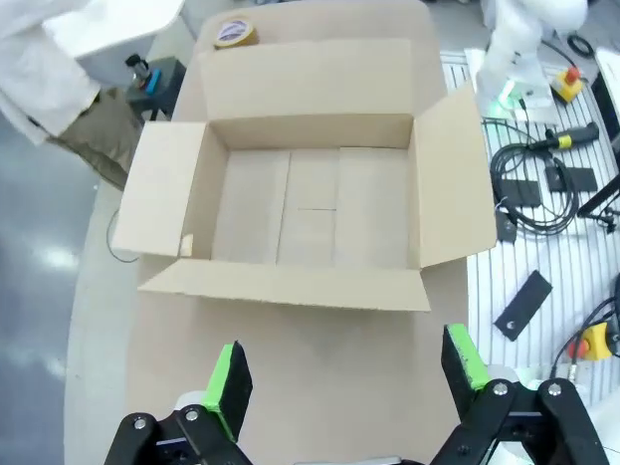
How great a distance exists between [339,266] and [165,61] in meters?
1.48

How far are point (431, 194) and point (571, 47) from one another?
2226 millimetres

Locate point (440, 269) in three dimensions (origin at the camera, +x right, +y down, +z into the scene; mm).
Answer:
(213, 60, 562)

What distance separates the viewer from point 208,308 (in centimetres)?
59.8

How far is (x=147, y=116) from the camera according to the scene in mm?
1625

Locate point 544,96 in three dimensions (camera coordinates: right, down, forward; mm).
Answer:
(603, -351, 742)

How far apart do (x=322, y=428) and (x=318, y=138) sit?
490mm

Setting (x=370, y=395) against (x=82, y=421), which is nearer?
(x=370, y=395)

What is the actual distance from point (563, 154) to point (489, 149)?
0.21 metres

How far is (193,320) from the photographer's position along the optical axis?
23.40 inches

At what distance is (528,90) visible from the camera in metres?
0.72

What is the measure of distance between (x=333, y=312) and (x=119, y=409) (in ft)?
4.80

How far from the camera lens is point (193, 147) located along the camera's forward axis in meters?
0.57

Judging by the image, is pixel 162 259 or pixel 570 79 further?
pixel 570 79

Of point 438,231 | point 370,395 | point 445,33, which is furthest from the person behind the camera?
point 445,33

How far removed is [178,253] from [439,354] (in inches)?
17.00

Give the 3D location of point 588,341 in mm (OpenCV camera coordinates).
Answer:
(570, 220, 556)

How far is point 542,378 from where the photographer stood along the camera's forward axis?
57.9 centimetres

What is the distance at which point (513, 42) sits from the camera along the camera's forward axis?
0.62 meters

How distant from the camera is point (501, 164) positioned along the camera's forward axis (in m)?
0.74

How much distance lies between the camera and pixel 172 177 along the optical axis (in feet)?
1.82

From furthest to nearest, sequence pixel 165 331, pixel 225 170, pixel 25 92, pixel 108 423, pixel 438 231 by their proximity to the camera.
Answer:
pixel 108 423, pixel 25 92, pixel 225 170, pixel 165 331, pixel 438 231
